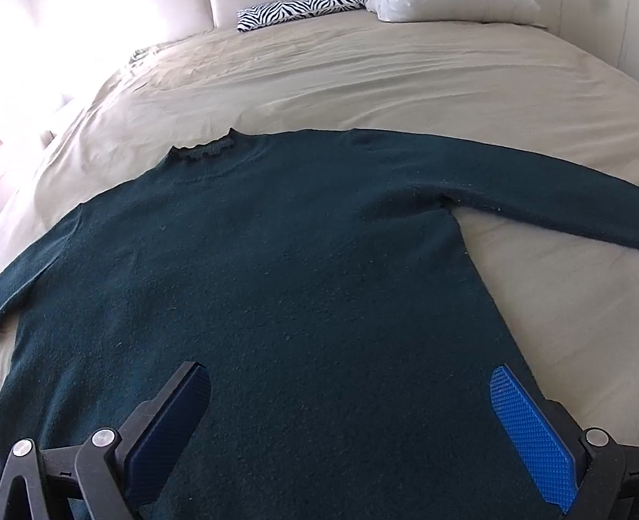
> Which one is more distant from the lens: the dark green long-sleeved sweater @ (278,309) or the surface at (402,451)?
the dark green long-sleeved sweater @ (278,309)
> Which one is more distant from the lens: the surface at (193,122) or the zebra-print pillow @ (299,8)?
the zebra-print pillow @ (299,8)
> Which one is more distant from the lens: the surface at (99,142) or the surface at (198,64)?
the surface at (198,64)
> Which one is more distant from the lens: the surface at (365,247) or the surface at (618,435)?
the surface at (365,247)
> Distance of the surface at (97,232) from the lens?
37.1 cm
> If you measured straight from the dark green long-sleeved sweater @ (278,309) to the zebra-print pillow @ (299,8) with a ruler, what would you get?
158.1 cm
